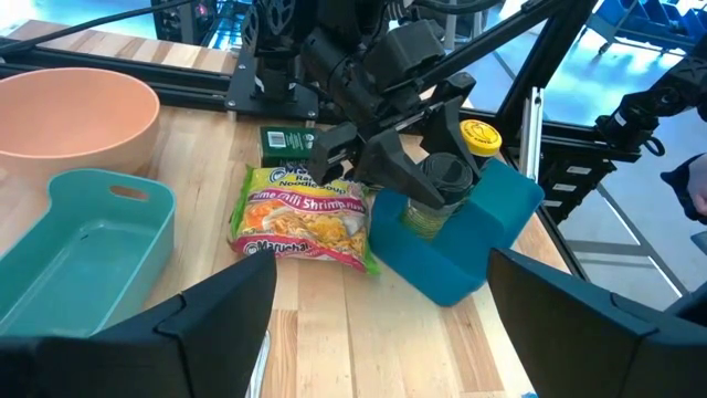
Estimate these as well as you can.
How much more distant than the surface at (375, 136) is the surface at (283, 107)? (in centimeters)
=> 20.6 cm, approximately.
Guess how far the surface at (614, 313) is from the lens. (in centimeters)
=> Estimated at 6.6 cm.
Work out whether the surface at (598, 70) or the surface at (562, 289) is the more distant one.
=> The more distant is the surface at (598, 70).
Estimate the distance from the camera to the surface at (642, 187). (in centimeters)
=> Looks like 216.8 cm.
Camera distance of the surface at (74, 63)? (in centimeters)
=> Roughly 49.9 cm.
